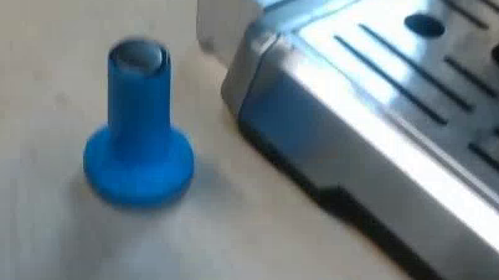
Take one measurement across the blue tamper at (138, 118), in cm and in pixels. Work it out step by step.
Actual size ~ 7.1 cm
Edge pixels: (138, 39), (138, 206)
Size in the image = 206 - 39 = 167 px
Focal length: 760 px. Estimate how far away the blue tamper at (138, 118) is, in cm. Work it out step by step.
Distance from the camera = focal length * actual size / size in the image = 760 * 7.1 / 167 = 32.3 cm
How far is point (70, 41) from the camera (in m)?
0.411
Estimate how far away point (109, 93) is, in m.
0.311
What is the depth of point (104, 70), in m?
0.398
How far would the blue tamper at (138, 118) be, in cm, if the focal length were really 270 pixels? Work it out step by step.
Distance from the camera = focal length * actual size / size in the image = 270 * 7.1 / 167 = 11.5 cm
